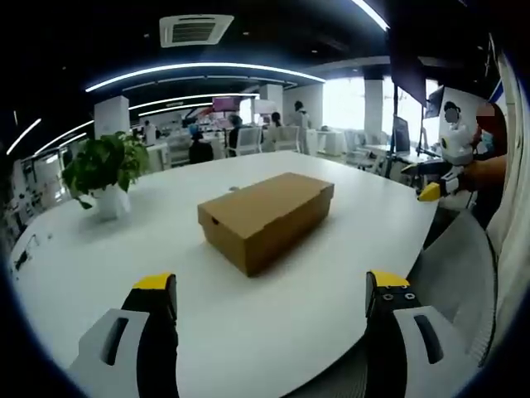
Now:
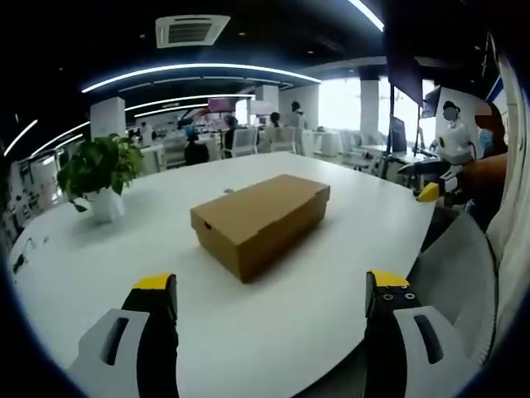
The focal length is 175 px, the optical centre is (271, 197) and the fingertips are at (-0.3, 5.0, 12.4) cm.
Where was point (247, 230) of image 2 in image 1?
[254, 225]
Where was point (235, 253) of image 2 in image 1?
[242, 247]
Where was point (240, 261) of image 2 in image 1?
[246, 255]
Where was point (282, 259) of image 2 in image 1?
[286, 256]
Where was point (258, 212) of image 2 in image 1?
[264, 208]
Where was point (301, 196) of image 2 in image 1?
[306, 194]
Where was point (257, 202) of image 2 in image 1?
[262, 199]
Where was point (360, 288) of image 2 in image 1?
[361, 288]
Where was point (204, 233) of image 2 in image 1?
[210, 228]
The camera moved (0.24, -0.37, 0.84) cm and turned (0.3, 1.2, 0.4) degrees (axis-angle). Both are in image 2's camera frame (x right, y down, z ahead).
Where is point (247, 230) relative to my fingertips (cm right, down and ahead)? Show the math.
In image 1: (254, 225)
Lens distortion: small
Corrected for the turn = (254, 225) rotated by (-0.3, -1.2, -0.4) degrees = (250, 226)
Disparity in y = 226 - 230 = -4 px, too small to triangulate
Depth by eye ≈ 26.0 cm
Right of the camera = (x - centre x) · depth / focal length = (247 - 271) · 26.0 / 175 = -3.6 cm
Down from the camera = (y - centre y) · depth / focal length = (230 - 197) · 26.0 / 175 = 4.9 cm
From the fingertips = (right, down, depth) - fingertips = (-3.6, 4.9, 26.0) - (-0.3, 5.0, 12.4) = (-3.3, -0.1, 13.6) cm
Between the fingers? no
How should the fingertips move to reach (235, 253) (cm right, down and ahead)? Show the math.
In image 1: (242, 247)
Lens distortion: small
Corrected for the turn = (242, 247) rotated by (-0.3, -1.2, -0.4) degrees = (239, 248)
Disparity in y = 248 - 253 = -5 px, too small to triangulate
Depth by eye ≈ 23.9 cm
Right of the camera ≈ -5.2 cm
Down from the camera ≈ 8.0 cm
From the fingertips = (right, down, depth) - fingertips = (-5.2, 8.0, 23.9) - (-0.3, 5.0, 12.4) = (-4.9, 3.0, 11.5) cm
Between the fingers? no
